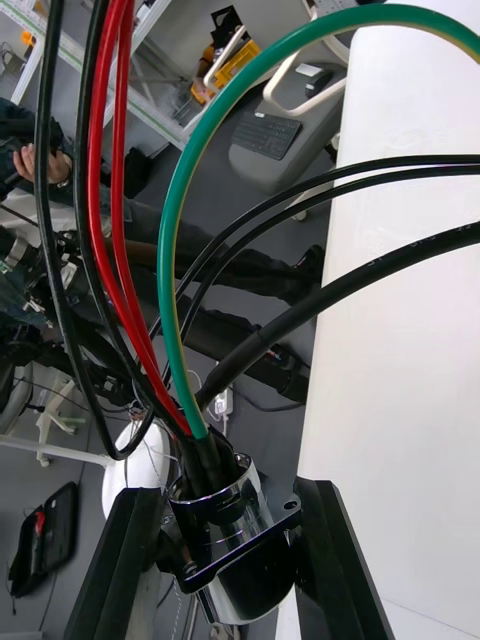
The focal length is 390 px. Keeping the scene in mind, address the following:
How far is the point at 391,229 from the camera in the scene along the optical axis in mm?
475

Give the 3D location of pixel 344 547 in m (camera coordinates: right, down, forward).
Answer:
(0.020, 0.043, 0.073)

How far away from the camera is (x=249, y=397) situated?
1.728 m

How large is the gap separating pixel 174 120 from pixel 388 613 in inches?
140.39

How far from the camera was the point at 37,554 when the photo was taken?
7.509 feet

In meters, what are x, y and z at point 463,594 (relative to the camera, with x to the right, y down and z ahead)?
(0.169, 0.206, 0.288)

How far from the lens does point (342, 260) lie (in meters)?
0.518

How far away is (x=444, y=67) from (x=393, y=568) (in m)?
0.591

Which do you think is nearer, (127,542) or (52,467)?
(127,542)

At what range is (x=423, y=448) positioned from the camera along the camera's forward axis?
351mm

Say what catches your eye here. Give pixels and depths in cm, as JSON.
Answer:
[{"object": "socket", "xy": [225, 524], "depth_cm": 8.7}]

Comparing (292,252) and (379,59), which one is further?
(292,252)

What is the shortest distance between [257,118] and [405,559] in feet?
4.938

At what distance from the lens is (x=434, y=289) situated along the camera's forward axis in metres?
0.404

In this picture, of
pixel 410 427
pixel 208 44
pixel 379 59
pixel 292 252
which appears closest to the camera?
pixel 410 427

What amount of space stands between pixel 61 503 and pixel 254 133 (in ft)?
7.719

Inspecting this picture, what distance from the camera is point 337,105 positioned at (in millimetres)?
1134

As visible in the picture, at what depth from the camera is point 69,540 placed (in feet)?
7.133
